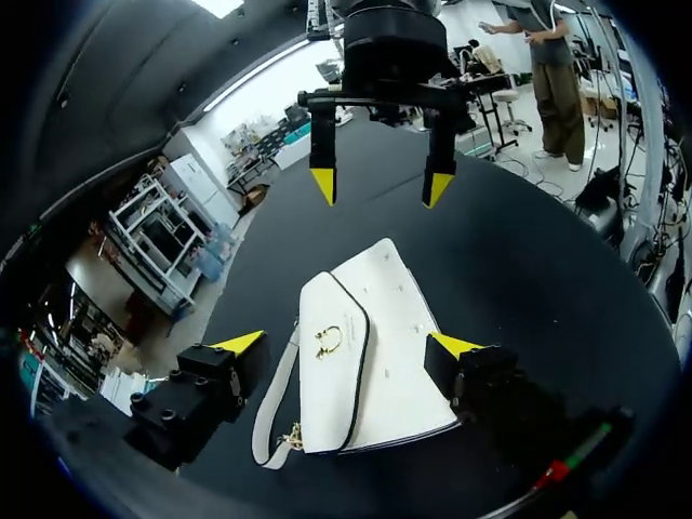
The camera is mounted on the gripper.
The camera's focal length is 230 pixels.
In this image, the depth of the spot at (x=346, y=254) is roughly 385 millimetres.
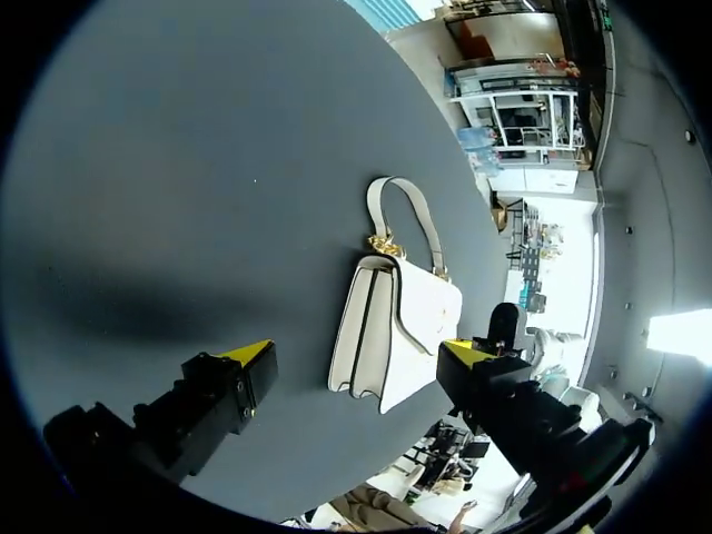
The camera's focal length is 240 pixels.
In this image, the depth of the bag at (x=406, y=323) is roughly 194 millimetres.
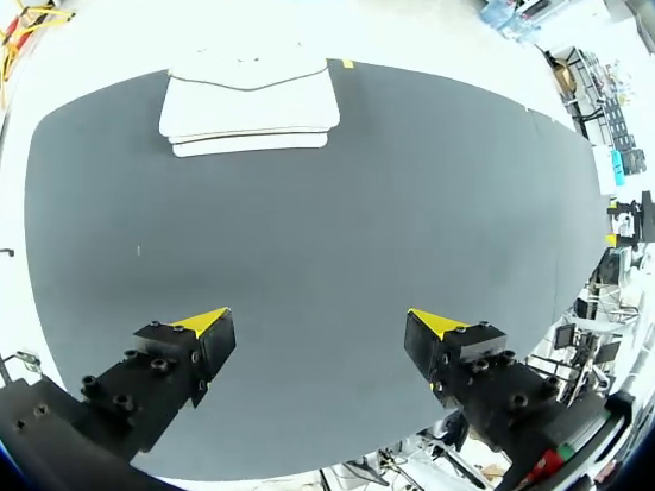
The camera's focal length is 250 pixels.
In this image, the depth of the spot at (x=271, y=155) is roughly 297 millimetres.
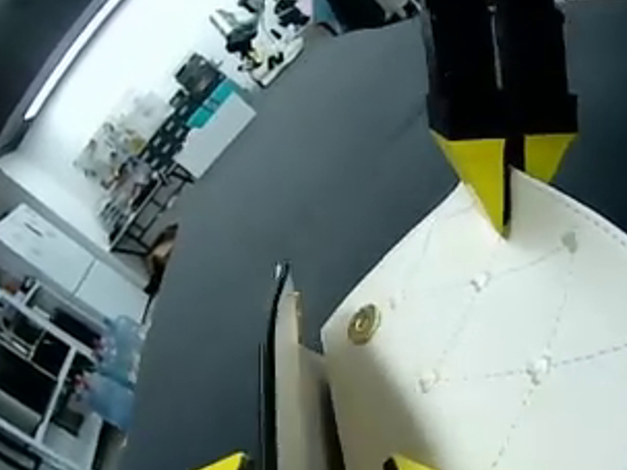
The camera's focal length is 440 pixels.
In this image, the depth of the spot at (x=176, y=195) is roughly 5214 millimetres.
